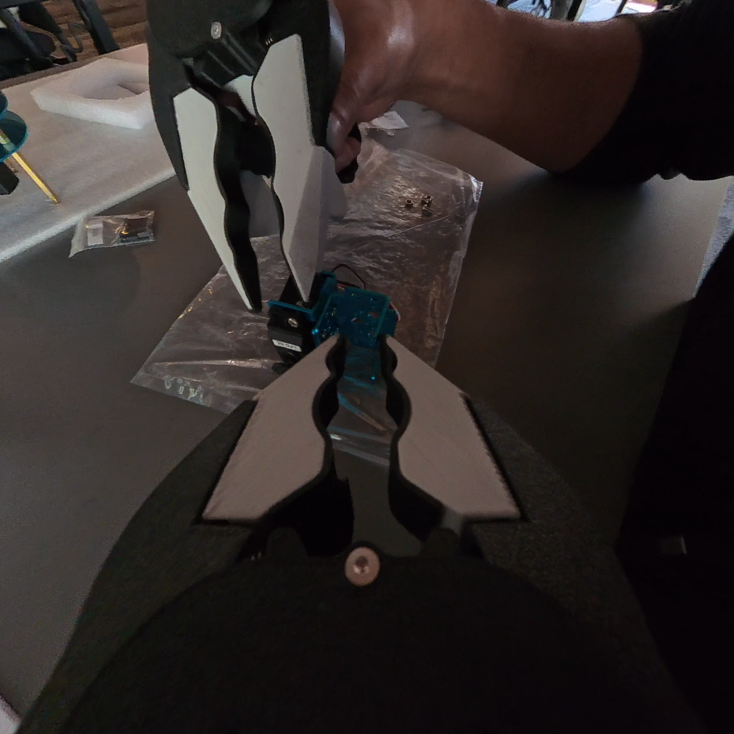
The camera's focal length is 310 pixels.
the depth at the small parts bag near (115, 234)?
The z-distance from the camera to the small parts bag near (115, 234) is 0.247 meters.
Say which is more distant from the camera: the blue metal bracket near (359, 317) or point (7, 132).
From the camera's viewpoint, the farther of the blue metal bracket near (359, 317) and point (7, 132) is point (7, 132).
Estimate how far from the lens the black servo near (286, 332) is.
The distance between the lens and the black servo near (286, 332) is 0.154 meters.
